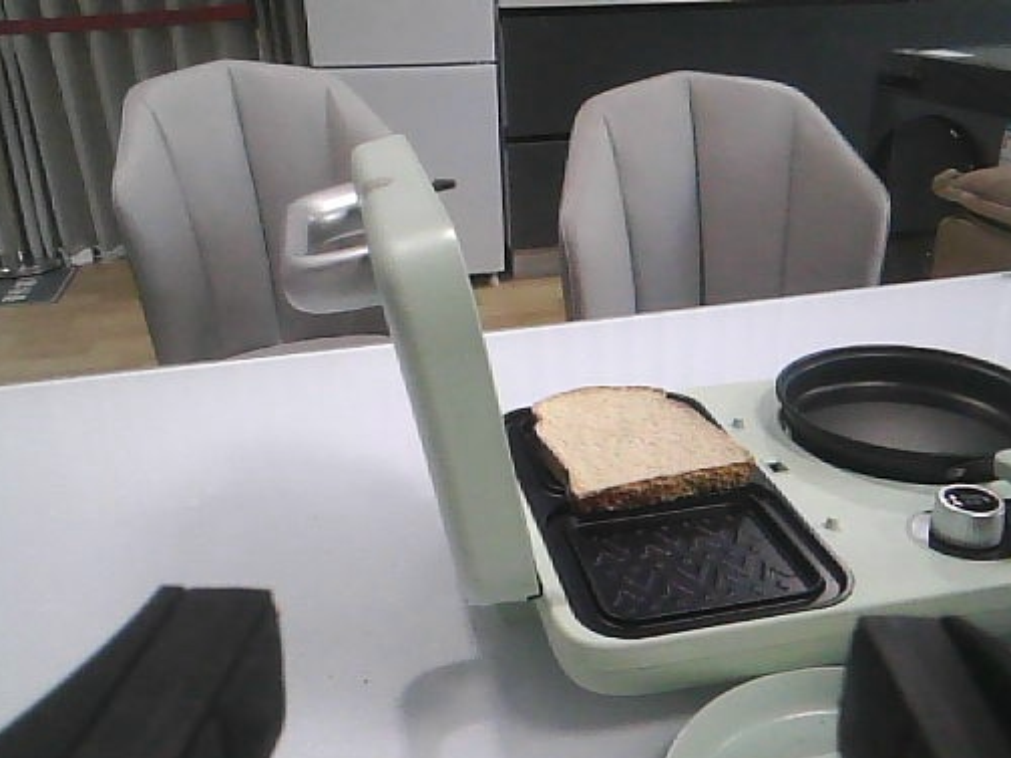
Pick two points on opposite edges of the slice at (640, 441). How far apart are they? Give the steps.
Physical size ≈ 10.5 cm
Endpoints: (547, 456), (720, 430)
Apparent size = sqrt((720 - 547)^2 + (456 - 430)^2) = 175 px
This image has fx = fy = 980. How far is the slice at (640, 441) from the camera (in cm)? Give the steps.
Depth = focal length * physical size / apparent size = 980 * 10.5 / 175 = 58.8 cm
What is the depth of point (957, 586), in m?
0.466
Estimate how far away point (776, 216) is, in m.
1.445
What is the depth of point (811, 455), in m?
0.582
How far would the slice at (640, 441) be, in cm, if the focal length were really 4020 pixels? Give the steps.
Depth = focal length * physical size / apparent size = 4020 * 10.5 / 175 = 241.2 cm
